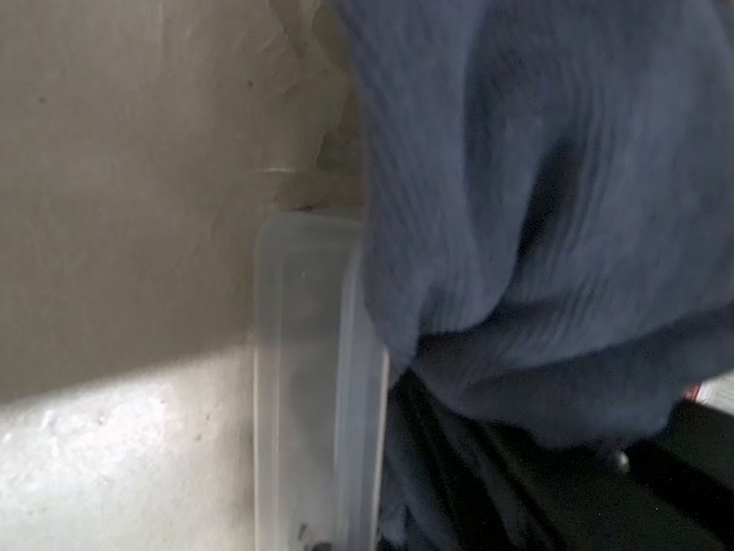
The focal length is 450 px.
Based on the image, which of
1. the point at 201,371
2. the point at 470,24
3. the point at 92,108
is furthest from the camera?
the point at 201,371

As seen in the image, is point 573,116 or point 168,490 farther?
point 168,490

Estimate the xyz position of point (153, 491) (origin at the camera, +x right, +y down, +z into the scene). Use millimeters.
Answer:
(-53, 50, 108)

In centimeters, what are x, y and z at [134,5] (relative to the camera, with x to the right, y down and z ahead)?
(-4.1, -4.4, 8.2)

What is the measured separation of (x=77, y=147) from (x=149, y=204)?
1.5 cm

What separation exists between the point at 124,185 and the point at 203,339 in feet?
0.119

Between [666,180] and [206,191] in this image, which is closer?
[666,180]

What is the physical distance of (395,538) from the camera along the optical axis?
123 millimetres

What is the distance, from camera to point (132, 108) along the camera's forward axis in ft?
0.280

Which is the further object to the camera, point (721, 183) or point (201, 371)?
point (201, 371)

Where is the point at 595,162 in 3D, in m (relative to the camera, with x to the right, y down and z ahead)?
(0.031, -0.014, 0.064)

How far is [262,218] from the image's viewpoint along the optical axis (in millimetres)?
107

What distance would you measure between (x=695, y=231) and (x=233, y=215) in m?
0.087

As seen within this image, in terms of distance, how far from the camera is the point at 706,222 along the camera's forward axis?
72mm

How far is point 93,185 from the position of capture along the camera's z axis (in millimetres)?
85

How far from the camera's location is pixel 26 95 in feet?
0.248

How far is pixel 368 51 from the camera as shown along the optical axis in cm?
6.0

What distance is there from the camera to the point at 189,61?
8.9 centimetres

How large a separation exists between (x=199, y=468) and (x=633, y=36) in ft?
0.401

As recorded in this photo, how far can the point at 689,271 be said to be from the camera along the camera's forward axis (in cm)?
7.5

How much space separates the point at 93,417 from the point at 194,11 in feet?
0.263

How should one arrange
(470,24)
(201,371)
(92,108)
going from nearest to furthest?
1. (470,24)
2. (92,108)
3. (201,371)

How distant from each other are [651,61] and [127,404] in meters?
0.112
